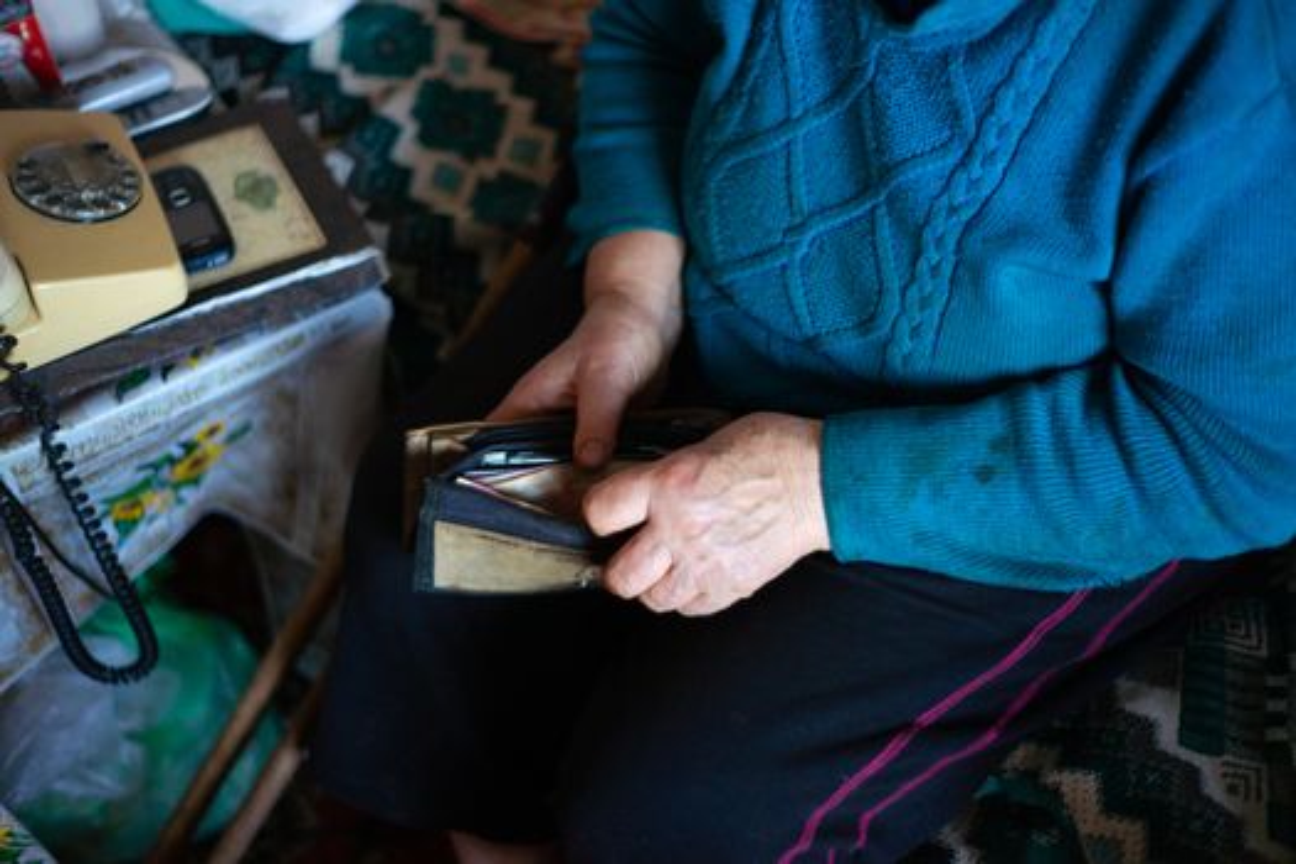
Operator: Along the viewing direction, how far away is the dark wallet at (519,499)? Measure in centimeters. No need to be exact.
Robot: 97 centimeters
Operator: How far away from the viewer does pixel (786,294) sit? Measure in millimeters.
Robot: 998 millimeters
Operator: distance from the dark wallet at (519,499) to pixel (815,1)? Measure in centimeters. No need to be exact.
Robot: 29 centimeters
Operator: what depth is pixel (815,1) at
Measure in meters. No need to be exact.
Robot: 0.96 meters
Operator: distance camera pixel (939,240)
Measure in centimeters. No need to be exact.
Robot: 92 centimeters
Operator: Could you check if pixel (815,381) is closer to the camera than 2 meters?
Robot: Yes
